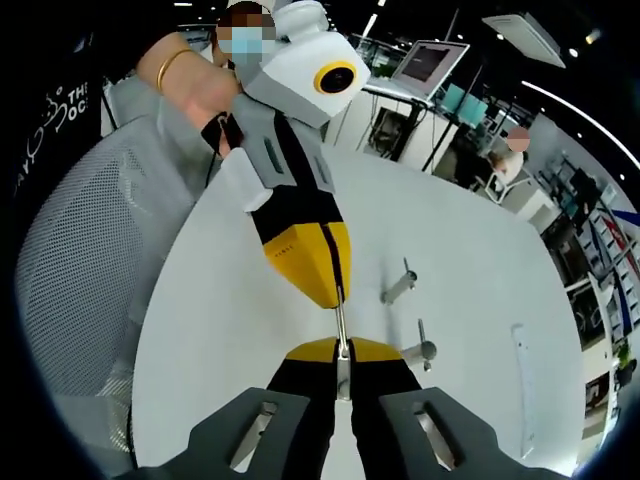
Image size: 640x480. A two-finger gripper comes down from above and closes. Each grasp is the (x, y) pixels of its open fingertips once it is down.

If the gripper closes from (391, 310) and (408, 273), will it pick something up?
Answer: Yes

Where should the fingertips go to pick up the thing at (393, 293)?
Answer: [[385, 272], [409, 308]]

